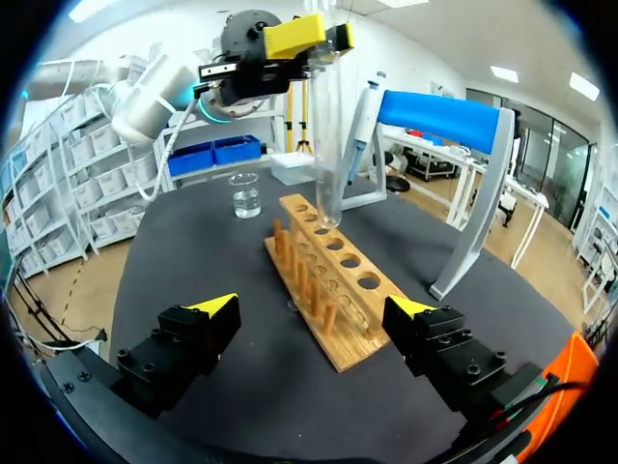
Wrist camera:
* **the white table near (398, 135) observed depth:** 1825 mm
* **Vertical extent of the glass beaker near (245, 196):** 79 mm
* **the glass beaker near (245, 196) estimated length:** 96 mm
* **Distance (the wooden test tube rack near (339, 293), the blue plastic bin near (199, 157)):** 1667 mm
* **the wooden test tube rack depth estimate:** 248 mm
